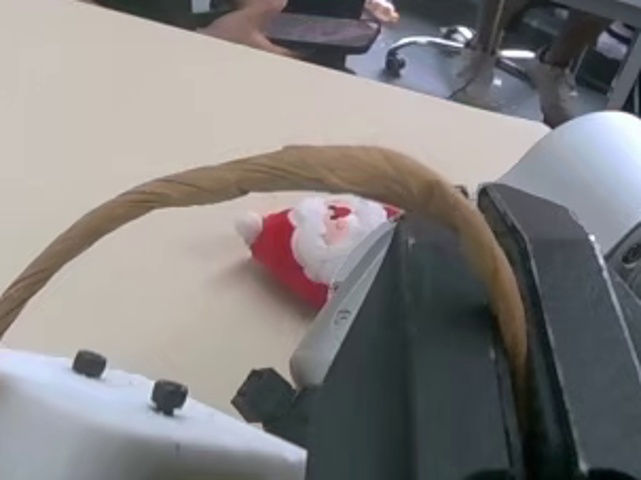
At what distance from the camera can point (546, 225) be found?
0.079m

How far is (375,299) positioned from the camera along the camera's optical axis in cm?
7.5

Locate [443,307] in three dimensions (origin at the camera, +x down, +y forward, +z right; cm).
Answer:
(0.5, 6.9, 1.0)

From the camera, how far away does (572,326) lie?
67 millimetres

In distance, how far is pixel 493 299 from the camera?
69 mm

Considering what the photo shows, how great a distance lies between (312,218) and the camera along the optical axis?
15.67 inches

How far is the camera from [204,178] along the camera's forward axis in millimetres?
89

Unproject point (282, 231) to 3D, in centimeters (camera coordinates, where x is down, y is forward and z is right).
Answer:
(-0.5, 40.1, -1.8)

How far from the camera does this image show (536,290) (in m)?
0.070

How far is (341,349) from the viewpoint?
74 millimetres

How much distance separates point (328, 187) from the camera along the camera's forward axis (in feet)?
0.255
